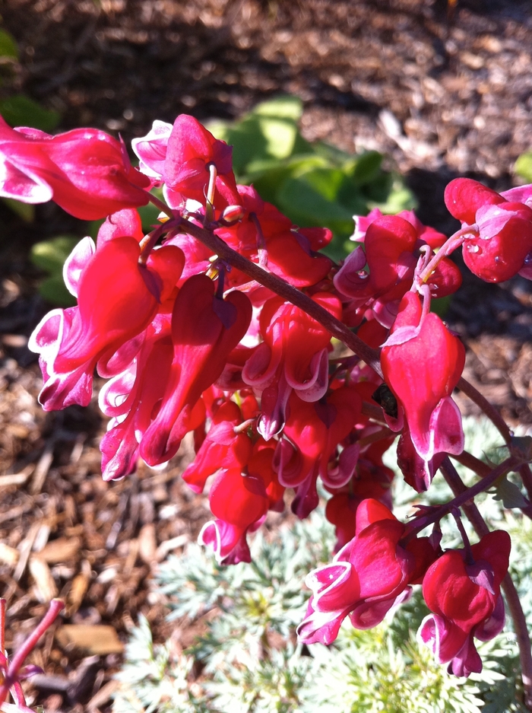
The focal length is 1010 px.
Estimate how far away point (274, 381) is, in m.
0.146
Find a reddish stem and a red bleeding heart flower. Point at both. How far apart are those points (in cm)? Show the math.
Reddish stem: at (287, 294), depth: about 14.1 cm
Red bleeding heart flower: at (194, 360), depth: about 13.7 cm
Gap in the image plane: about 1.6 cm
Depth gap = 14.1 - 13.7 = 0.4 cm
Straight-line distance = sqrt(gap in the image plane^2 + depth gap^2) = sqrt(1.6^2 + 0.4^2) = 1.6 cm
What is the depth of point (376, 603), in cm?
14.5
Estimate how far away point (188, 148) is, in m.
0.139
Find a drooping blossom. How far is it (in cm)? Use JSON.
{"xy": [425, 380], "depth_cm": 13.7}
